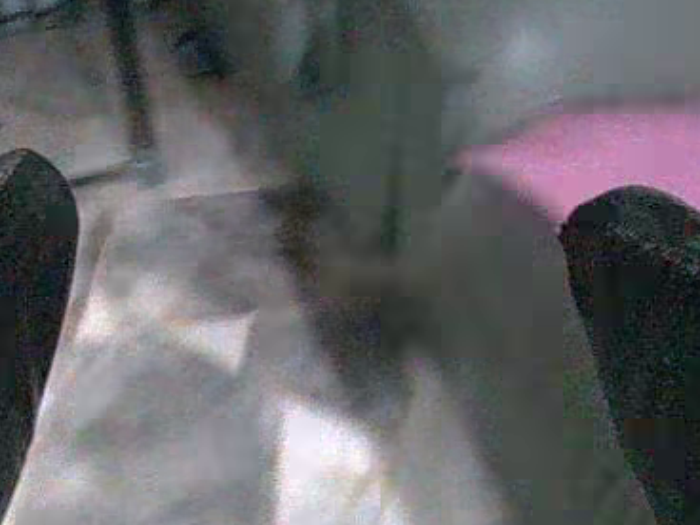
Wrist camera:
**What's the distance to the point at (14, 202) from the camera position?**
0.080 meters

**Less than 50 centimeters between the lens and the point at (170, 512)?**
no

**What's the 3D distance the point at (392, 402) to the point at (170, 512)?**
0.314 meters

